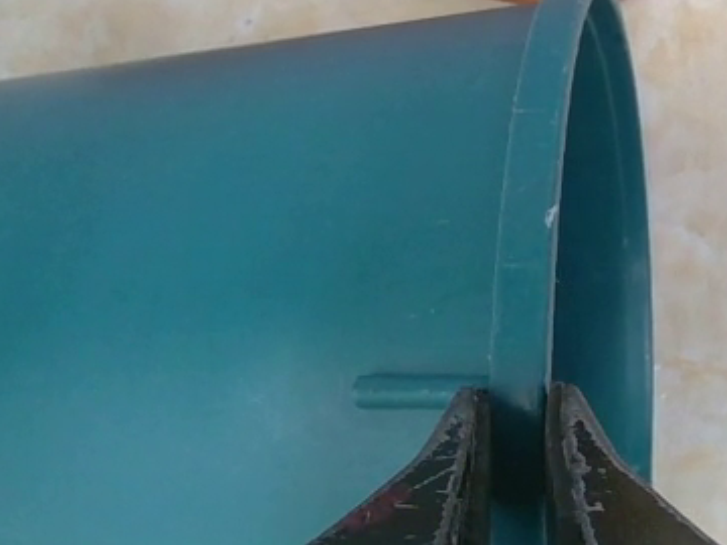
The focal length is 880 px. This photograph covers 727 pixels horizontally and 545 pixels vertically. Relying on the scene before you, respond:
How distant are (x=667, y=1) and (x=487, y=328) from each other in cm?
29.9

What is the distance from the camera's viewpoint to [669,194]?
0.37 metres

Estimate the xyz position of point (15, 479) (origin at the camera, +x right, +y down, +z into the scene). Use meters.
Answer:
(-0.064, 0.039, 0.180)

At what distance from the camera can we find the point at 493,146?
6.29 inches

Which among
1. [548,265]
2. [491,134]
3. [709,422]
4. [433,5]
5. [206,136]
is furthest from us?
[433,5]

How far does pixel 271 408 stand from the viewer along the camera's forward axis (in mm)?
160

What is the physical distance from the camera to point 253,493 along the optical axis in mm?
160

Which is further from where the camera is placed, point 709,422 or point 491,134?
point 709,422

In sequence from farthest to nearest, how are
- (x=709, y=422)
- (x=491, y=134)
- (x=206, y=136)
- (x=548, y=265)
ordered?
(x=709, y=422) → (x=206, y=136) → (x=491, y=134) → (x=548, y=265)

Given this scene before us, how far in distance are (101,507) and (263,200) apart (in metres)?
0.06

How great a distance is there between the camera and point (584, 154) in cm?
24.7

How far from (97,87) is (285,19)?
237mm

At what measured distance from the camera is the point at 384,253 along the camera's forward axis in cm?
15.9

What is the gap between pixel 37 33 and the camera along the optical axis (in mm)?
486

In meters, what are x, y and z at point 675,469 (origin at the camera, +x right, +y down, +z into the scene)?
(0.132, 0.084, 0.353)

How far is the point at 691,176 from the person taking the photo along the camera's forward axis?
370 mm

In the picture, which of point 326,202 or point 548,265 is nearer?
point 548,265

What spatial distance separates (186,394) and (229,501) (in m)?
0.02

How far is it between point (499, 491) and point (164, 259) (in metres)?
0.08

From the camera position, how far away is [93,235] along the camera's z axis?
0.19 metres

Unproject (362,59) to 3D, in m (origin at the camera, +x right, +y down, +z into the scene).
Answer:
(0.000, -0.046, 0.191)

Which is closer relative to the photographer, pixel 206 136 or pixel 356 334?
pixel 356 334

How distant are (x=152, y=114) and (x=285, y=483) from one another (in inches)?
3.54
